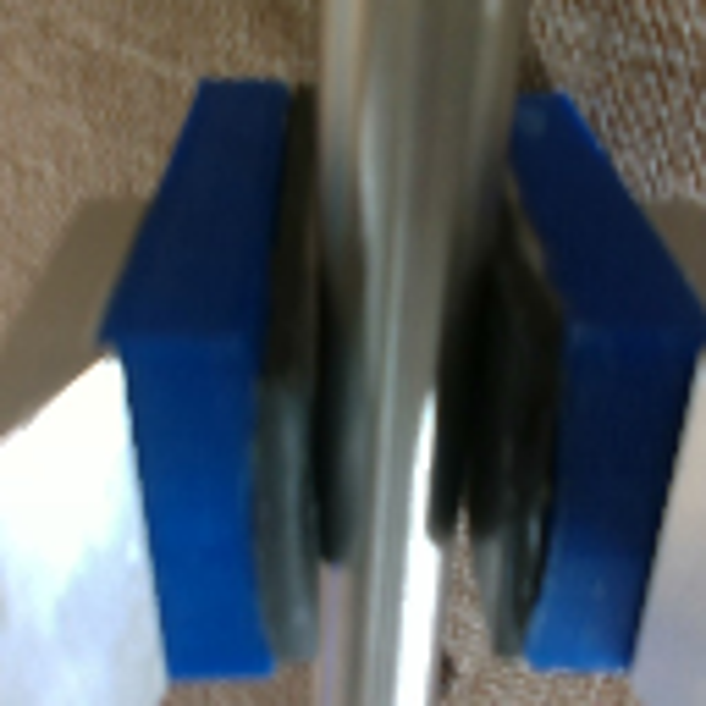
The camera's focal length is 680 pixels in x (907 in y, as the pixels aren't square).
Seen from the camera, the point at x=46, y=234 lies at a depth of 423 millimeters.
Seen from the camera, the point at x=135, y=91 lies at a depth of 362 millimeters.
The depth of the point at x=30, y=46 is 382 millimeters.
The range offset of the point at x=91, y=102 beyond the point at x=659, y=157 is 105 millimeters.
